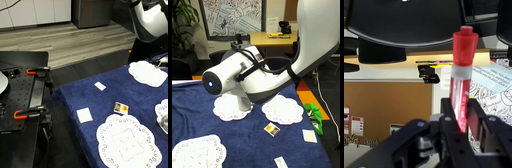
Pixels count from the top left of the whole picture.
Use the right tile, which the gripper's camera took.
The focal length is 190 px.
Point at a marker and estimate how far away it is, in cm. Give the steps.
Pixel: (463, 54)
Opposite edges: (450, 77), (470, 80)
Size in the image = sqrt((470 - 450)^2 + (80 - 77)^2) = 20 px
Actual size ≈ 1.6 cm
Depth = focal length * actual size / size in the image = 190 * 1.6 / 20 = 15.2 cm
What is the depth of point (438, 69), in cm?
224.5
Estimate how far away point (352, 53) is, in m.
2.320
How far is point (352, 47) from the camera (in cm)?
227.6
